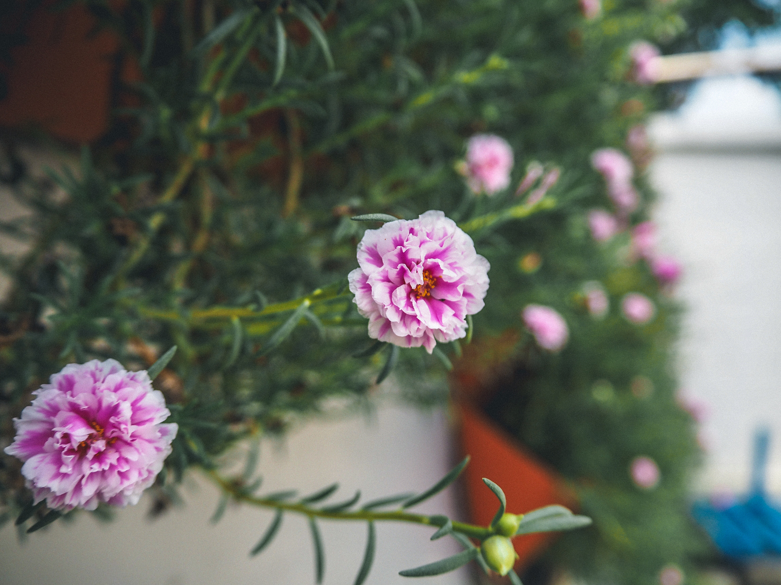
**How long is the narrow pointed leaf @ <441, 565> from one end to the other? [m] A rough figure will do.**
0.02 m.

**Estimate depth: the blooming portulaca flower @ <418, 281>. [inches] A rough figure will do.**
5 in.

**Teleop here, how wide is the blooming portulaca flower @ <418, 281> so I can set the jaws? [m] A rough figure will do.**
0.03 m.

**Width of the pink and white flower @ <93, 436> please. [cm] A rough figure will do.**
4 cm.

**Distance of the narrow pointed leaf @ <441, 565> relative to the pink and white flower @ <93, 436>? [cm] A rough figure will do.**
9 cm.

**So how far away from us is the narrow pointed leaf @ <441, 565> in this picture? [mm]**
150 mm.

